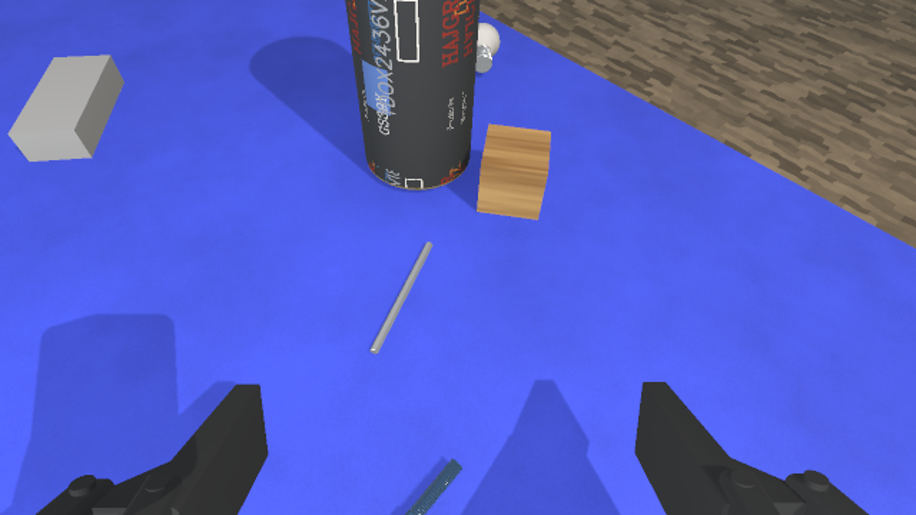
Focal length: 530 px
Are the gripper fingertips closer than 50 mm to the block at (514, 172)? Nope
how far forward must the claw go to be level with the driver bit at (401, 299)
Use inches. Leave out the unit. 2.7
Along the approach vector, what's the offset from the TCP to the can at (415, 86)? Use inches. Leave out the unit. 3.5
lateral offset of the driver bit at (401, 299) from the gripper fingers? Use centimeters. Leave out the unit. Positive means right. -2.1
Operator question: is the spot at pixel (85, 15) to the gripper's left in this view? Yep
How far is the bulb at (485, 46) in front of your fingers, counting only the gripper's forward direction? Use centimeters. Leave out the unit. 20.7
